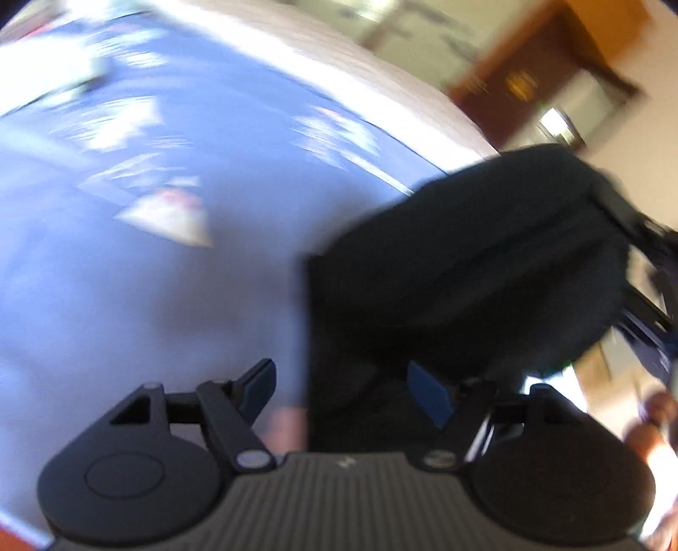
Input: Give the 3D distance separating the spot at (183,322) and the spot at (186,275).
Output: 46mm.
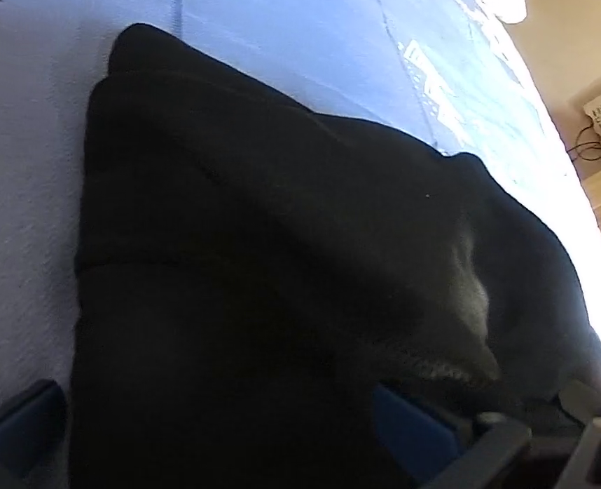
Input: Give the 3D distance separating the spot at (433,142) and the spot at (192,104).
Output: 326mm.
